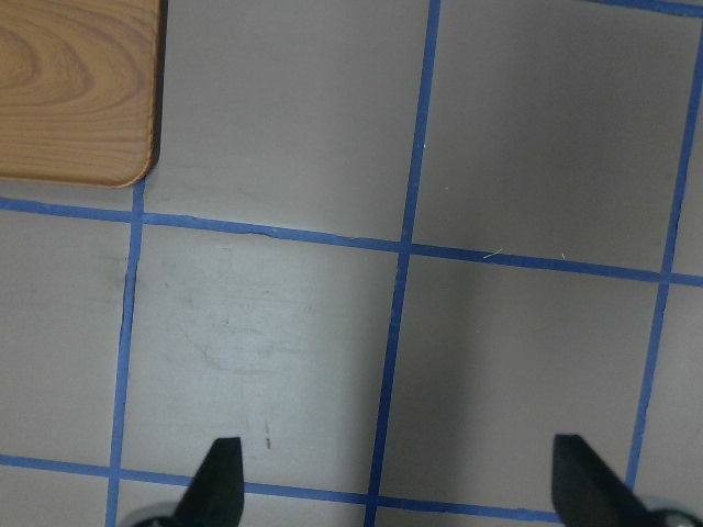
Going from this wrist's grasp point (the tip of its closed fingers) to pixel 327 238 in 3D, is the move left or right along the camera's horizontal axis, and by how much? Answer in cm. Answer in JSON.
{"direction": "left", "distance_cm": 3.8}

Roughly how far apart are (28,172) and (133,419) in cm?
24.1

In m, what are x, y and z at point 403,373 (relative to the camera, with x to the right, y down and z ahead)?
(0.044, 0.103, 0.469)

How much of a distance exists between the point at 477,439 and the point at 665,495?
0.627 ft

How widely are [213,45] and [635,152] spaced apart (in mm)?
387

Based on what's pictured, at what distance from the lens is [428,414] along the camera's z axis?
18.60 inches

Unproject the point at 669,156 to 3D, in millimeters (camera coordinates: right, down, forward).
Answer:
(283, -96, 458)

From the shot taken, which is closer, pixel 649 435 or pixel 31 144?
pixel 31 144

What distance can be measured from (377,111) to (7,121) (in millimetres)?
325

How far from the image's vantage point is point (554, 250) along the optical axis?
0.463 metres

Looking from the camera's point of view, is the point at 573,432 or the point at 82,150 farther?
the point at 573,432

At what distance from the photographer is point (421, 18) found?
1.461 ft

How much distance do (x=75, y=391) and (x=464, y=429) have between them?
0.361 m

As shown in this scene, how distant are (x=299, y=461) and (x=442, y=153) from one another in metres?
0.313

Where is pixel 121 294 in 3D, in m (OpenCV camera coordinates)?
(-0.213, 0.029, 0.459)

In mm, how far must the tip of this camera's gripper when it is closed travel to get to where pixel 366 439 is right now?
330

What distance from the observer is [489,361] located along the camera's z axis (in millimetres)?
470

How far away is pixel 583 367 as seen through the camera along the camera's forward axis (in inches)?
18.57

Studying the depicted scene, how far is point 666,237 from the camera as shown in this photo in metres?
0.463

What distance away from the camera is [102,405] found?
46.7 centimetres

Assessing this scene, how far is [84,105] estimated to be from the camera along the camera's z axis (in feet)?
1.455

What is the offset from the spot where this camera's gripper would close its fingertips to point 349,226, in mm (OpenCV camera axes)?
(-18, -91, 298)

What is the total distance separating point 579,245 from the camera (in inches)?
18.22

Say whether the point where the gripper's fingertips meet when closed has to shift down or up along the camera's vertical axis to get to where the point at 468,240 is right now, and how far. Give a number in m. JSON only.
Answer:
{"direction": "up", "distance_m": 0.078}
